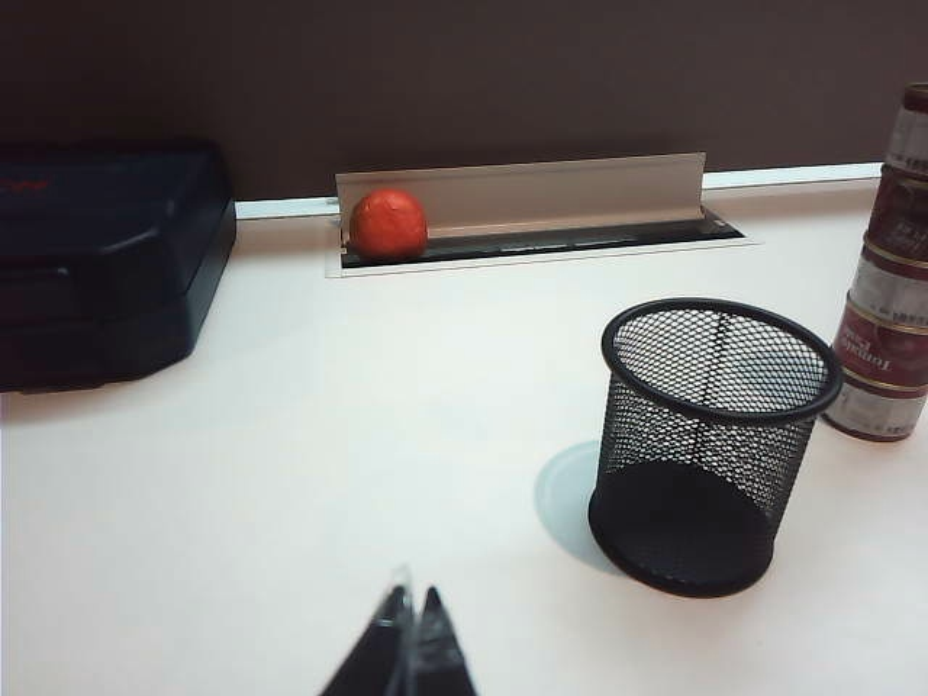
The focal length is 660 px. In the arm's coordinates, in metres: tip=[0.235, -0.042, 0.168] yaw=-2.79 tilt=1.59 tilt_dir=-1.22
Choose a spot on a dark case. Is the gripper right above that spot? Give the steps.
Dark case: pixel (102, 255)
Where the gripper would land: below the picture
Offset right in the picture ≈ -0.211 m
Offset up in the picture ≈ 0.294 m
Picture right, in the arm's axes = (cos(yaw), sin(yaw)) = (cos(-2.79), sin(-2.79)) = (-0.939, -0.344)
Picture up, in the arm's axes = (-sin(yaw), cos(yaw)) = (0.344, -0.939)
Move = offset right * picture right + offset up * picture up = -0.211 * (-0.939, -0.344) + 0.294 * (0.344, -0.939) = (0.299, -0.203) m
Goal = tip + move = (0.235, -0.042) + (0.299, -0.203) = (0.534, -0.245) m
Distance to move = sqrt(0.299^2 + (-0.203)^2) = 0.361 m
Lined up (within 0.02 m)? 0.361 >= 0.02, so no
